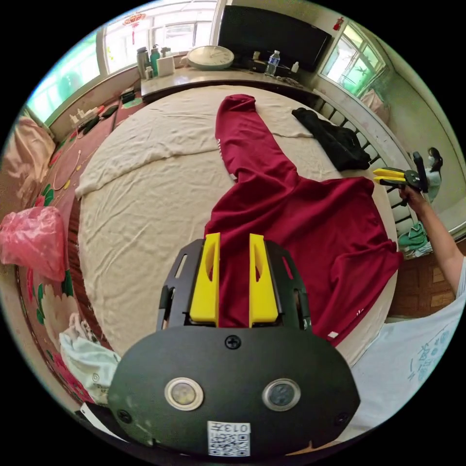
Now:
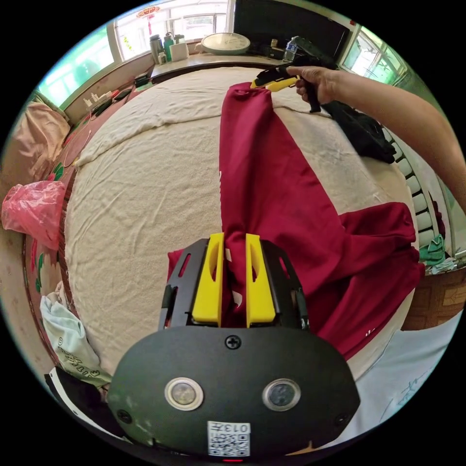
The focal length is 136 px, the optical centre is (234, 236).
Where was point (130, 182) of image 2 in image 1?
[153, 216]
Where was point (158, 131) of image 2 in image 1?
[169, 162]
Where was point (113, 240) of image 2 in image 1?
[148, 271]
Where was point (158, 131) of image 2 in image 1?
[168, 162]
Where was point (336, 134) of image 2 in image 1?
[318, 154]
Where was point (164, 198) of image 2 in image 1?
[193, 231]
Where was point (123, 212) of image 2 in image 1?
[152, 245]
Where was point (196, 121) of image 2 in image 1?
[203, 153]
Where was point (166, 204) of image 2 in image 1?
[196, 236]
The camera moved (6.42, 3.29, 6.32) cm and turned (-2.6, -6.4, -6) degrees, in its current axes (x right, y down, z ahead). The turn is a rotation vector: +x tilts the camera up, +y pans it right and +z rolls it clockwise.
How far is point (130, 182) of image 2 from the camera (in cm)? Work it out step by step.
In image 1: (153, 216)
Lens distortion: too large to triangulate
Depth by eye: about 19.9 cm
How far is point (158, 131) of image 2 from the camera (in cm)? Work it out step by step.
In image 1: (168, 162)
Lens distortion: too large to triangulate
Depth by eye: about 22.7 cm
